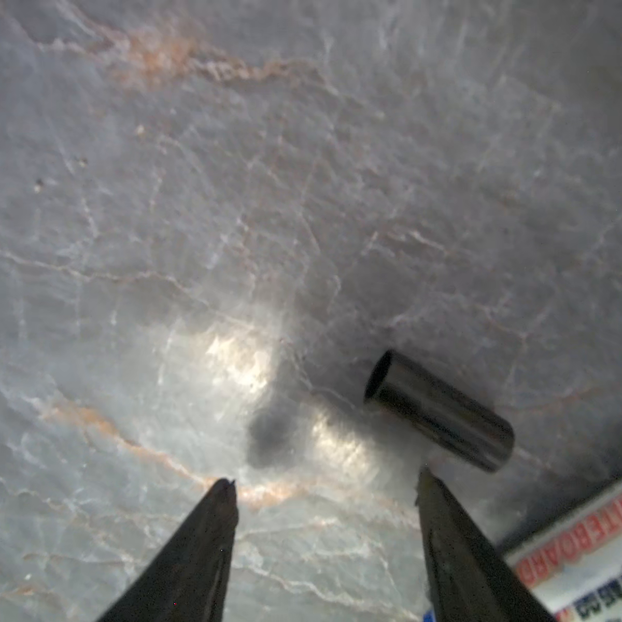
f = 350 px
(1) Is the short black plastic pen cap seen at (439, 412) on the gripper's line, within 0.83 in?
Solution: No
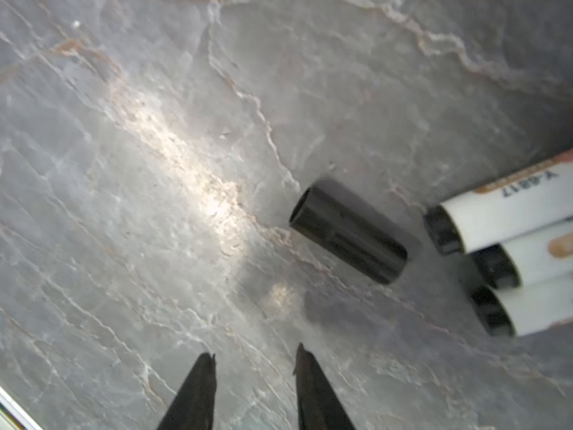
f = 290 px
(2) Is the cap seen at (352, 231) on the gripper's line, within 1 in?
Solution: No
